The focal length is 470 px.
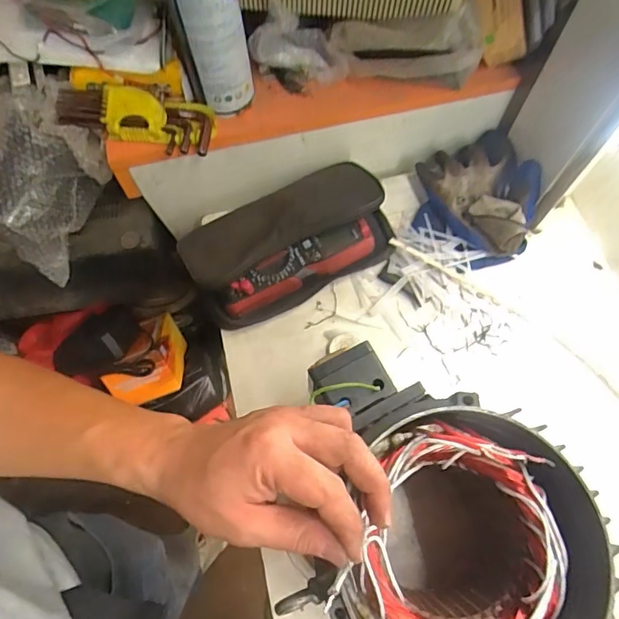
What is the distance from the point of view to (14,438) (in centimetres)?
30.4

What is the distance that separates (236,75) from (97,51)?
5.63 inches

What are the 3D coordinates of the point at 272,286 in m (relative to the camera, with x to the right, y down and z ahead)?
(-0.041, -0.025, 0.524)

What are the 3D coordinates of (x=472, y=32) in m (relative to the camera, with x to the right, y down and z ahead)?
(0.164, -0.280, 0.475)

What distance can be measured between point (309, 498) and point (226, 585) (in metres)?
1.06

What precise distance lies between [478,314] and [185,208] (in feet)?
1.26

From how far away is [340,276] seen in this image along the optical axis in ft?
1.83

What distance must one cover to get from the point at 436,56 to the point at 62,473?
0.50 m

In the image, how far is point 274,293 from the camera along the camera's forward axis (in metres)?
0.53

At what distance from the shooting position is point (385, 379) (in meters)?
0.37

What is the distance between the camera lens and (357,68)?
1.663 ft

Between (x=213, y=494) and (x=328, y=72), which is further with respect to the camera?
(x=328, y=72)

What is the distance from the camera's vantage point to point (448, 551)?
18.02 inches

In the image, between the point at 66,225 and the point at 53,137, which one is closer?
the point at 53,137

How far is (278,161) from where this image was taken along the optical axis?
57.1cm

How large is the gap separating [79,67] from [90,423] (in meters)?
0.38

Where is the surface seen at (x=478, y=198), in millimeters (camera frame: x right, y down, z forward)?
(201, -132, 561)

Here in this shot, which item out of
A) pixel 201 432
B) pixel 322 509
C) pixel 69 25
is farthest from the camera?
pixel 69 25

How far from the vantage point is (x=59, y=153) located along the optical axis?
0.51m

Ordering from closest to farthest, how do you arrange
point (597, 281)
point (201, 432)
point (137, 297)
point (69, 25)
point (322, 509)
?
1. point (322, 509)
2. point (201, 432)
3. point (69, 25)
4. point (597, 281)
5. point (137, 297)

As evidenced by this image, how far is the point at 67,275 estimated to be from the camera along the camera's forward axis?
0.60 metres

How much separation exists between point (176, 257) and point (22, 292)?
0.700 ft

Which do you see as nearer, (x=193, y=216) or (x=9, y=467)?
(x=9, y=467)
